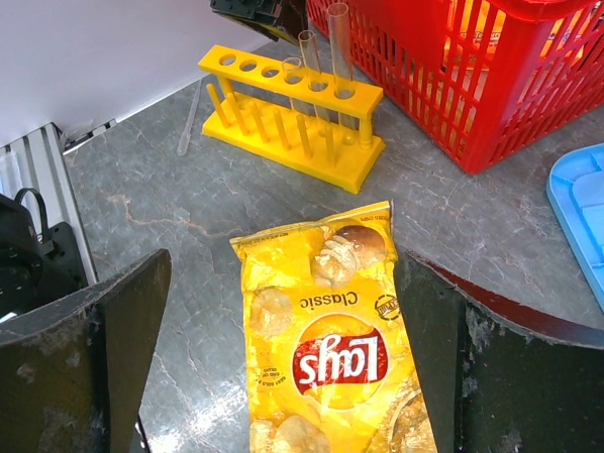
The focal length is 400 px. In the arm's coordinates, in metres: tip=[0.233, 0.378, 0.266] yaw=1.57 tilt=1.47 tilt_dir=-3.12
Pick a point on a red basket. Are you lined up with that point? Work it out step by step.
Red basket: pixel (484, 99)
Spot straight below the gripper: (331, 380)
Offset right in the picture ≈ 0.153 m
Offset up in the picture ≈ 0.190 m
Picture right, in the arm's axes = (cos(yaw), sin(yaw)) = (cos(1.57), sin(1.57)) = (0.001, 1.000)
Picture up, in the arm's axes = (-sin(yaw), cos(yaw)) = (-1.000, 0.001)
Move = offset right × picture right + offset up × picture up = 0.153 × (0.001, 1.000) + 0.190 × (-1.000, 0.001) = (-0.190, 0.153) m
New position = tip + move = (0.233, 0.378) + (-0.190, 0.153) = (0.043, 0.531) m
Length of the move = √((-0.190)² + 0.153²) = 0.244 m
Lined up (within 0.02 m)? 0.244 ≥ 0.02, so no
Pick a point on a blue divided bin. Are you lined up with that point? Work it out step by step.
Blue divided bin: pixel (578, 186)
Spot straight below the gripper: (331, 380)
Offset right in the picture ≈ 0.265 m
Offset up in the picture ≈ 0.171 m
Picture right, in the arm's axes = (cos(yaw), sin(yaw)) = (cos(1.57), sin(1.57)) = (0.001, 1.000)
Picture up, in the arm's axes = (-sin(yaw), cos(yaw)) = (-1.000, 0.001)
Move = offset right × picture right + offset up × picture up = 0.265 × (0.001, 1.000) + 0.171 × (-1.000, 0.001) = (-0.171, 0.265) m
New position = tip + move = (0.233, 0.378) + (-0.171, 0.265) = (0.062, 0.643) m
Length of the move = √((-0.171)² + 0.265²) = 0.315 m
Lined up (within 0.02 m)? 0.315 ≥ 0.02, so no
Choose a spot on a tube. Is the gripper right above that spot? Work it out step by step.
Tube: pixel (338, 9)
Spot straight below the gripper: (331, 380)
Offset right in the picture ≈ 0.041 m
Offset up in the picture ≈ 0.263 m
Picture right, in the arm's axes = (cos(yaw), sin(yaw)) = (cos(1.57), sin(1.57)) = (0.001, 1.000)
Picture up, in the arm's axes = (-sin(yaw), cos(yaw)) = (-1.000, 0.001)
Move = offset right × picture right + offset up × picture up = 0.041 × (0.001, 1.000) + 0.263 × (-1.000, 0.001) = (-0.263, 0.041) m
New position = tip + move = (0.233, 0.378) + (-0.263, 0.041) = (-0.030, 0.419) m
Length of the move = √((-0.263)² + 0.041²) = 0.266 m
Lined up (within 0.02 m)? 0.266 ≥ 0.02, so no
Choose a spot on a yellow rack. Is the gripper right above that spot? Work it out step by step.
Yellow rack: pixel (313, 145)
Spot straight below the gripper: (331, 380)
Offset right in the picture ≈ -0.001 m
Offset up in the picture ≈ 0.266 m
Picture right, in the arm's axes = (cos(yaw), sin(yaw)) = (cos(1.57), sin(1.57)) = (0.001, 1.000)
Picture up, in the arm's axes = (-sin(yaw), cos(yaw)) = (-1.000, 0.001)
Move = offset right × picture right + offset up × picture up = -0.001 × (0.001, 1.000) + 0.266 × (-1.000, 0.001) = (-0.266, -0.001) m
New position = tip + move = (0.233, 0.378) + (-0.266, -0.001) = (-0.033, 0.377) m
Length of the move = √((-0.266)² + (-0.001)²) = 0.266 m
Lined up (within 0.02 m)? 0.266 ≥ 0.02, so no
